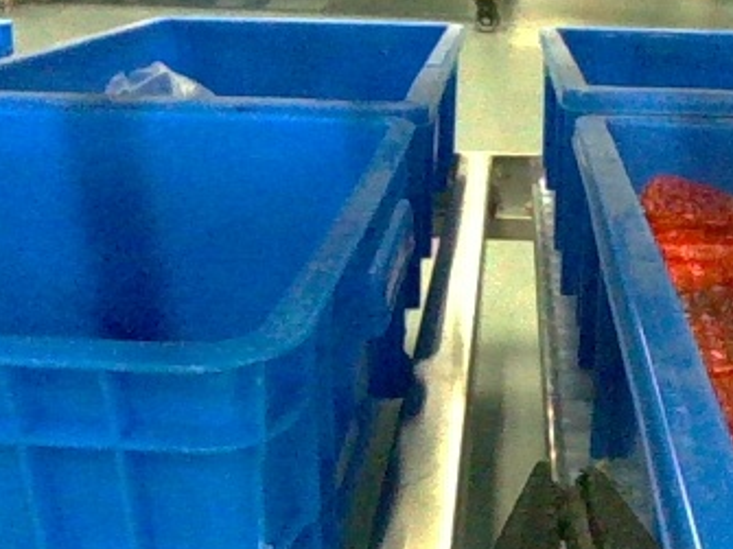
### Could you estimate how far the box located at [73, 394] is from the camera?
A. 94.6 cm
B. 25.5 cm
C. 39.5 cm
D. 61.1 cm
B

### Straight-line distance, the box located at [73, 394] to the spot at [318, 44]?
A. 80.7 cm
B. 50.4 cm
A

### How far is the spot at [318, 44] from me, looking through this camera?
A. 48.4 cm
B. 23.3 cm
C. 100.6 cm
C

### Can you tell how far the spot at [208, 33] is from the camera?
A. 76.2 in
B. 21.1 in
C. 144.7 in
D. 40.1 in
D

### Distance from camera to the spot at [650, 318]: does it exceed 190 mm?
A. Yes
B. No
A

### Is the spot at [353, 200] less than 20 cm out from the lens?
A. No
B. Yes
A

